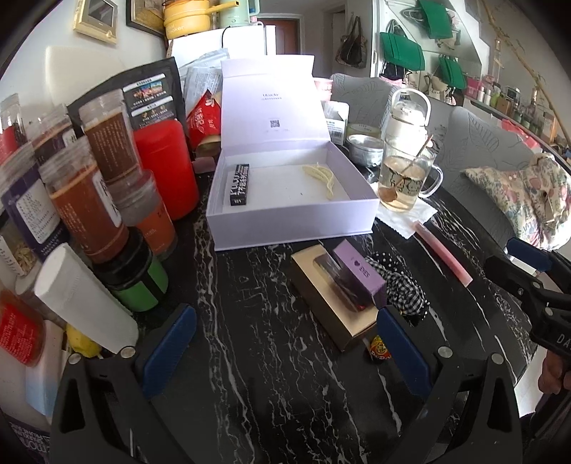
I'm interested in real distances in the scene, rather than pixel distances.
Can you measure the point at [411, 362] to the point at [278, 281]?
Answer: 19.2 centimetres
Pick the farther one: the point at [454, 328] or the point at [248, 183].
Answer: the point at [248, 183]
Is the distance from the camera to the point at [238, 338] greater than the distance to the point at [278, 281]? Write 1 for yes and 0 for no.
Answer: 0
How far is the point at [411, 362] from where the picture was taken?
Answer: 6.8 centimetres
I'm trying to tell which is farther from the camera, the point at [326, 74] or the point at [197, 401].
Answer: the point at [326, 74]
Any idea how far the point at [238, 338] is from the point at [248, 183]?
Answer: 28.4 centimetres
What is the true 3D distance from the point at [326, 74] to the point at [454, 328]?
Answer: 339.0 centimetres
